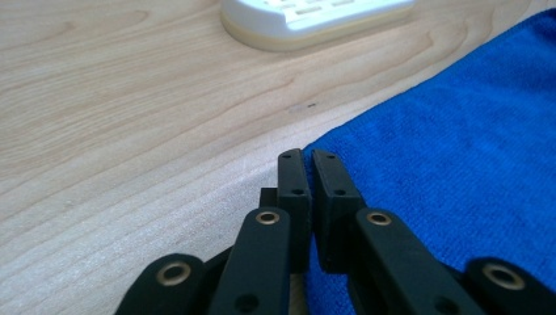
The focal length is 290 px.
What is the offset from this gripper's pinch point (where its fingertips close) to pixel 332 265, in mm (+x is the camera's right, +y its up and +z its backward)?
(6, -23, 34)

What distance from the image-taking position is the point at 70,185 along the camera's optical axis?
11.1 centimetres

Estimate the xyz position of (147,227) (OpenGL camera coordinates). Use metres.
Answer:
(-0.049, -0.026, -0.107)

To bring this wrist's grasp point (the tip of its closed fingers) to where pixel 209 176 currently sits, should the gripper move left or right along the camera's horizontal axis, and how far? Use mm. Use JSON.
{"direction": "left", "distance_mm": 39}

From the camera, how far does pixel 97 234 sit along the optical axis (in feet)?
0.34

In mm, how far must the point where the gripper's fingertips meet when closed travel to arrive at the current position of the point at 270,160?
24

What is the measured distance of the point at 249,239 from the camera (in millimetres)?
63

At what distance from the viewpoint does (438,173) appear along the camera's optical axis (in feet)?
0.43

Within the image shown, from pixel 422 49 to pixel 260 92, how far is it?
0.443 feet

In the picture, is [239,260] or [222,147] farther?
[222,147]

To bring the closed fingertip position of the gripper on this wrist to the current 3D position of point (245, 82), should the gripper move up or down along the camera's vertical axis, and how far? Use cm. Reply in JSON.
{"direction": "up", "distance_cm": 5.0}

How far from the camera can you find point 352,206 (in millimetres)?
75

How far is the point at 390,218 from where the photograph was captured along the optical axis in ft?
0.23

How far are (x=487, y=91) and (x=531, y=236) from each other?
112 mm

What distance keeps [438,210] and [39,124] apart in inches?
6.84

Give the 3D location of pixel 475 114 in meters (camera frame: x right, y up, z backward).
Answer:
(0.119, 0.026, -0.170)

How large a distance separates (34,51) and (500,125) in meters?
0.26

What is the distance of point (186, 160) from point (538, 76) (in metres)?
0.24

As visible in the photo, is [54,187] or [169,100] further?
[169,100]

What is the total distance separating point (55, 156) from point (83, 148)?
0.01 m

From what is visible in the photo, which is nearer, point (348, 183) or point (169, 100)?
point (348, 183)

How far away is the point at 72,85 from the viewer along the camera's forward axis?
0.455 feet

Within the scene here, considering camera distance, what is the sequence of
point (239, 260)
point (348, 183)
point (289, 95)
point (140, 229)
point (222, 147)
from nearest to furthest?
point (239, 260)
point (348, 183)
point (140, 229)
point (222, 147)
point (289, 95)

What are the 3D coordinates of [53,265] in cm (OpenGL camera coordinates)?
(-7.6, -3.6, -9.5)

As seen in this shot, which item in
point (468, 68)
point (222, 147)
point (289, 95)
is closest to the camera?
point (222, 147)

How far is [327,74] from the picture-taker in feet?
0.57

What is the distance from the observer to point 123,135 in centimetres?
12.8
